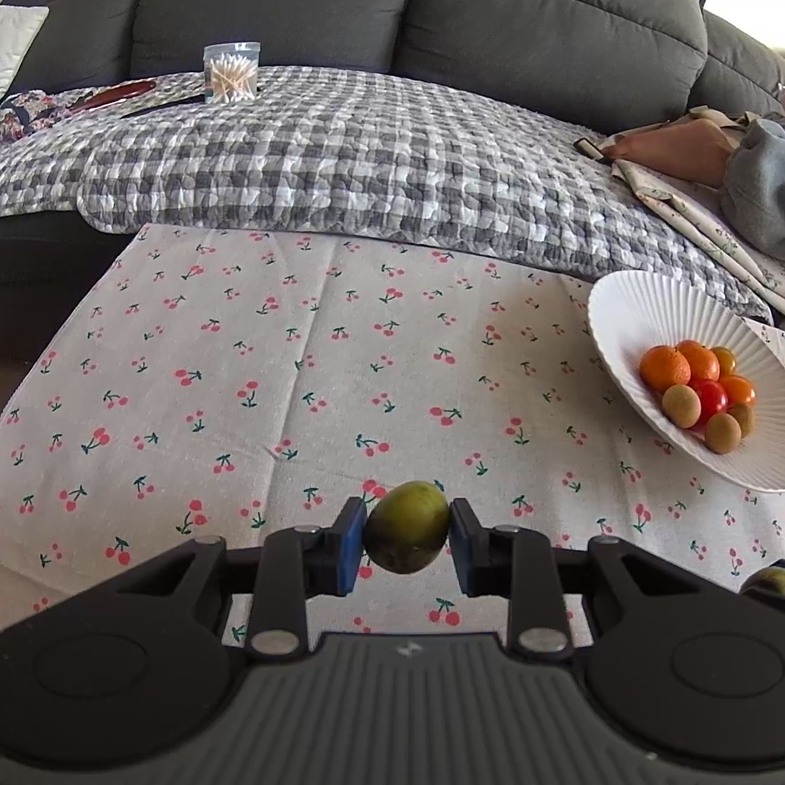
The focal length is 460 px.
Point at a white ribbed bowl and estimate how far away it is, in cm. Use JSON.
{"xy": [636, 311], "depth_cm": 31.9}
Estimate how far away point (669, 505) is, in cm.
23.8
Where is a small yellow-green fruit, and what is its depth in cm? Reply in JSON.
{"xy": [721, 435], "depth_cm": 23.6}
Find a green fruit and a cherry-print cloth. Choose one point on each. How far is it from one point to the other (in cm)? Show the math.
Green fruit: pixel (405, 529), depth ≈ 13.3 cm
Cherry-print cloth: pixel (236, 383), depth ≈ 25.0 cm
Difference in the image plane ≈ 11.0 cm
Depth difference = 25.0 − 13.3 = 11.7 cm
Straight-line distance = √(difference in the image plane² + depth difference²) = √(11.0² + 11.7²) = 16.1 cm
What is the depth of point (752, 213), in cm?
41.2
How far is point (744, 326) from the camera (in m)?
0.322
